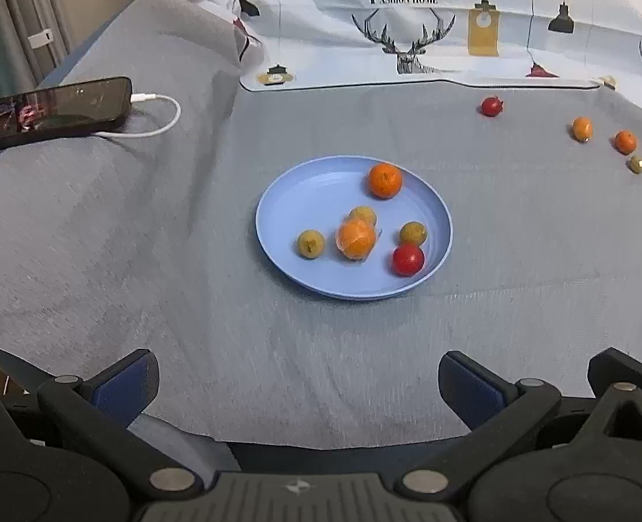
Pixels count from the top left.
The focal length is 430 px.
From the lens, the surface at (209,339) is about 353mm away.
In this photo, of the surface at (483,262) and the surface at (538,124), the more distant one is the surface at (538,124).
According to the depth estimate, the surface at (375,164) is 477mm from the camera.
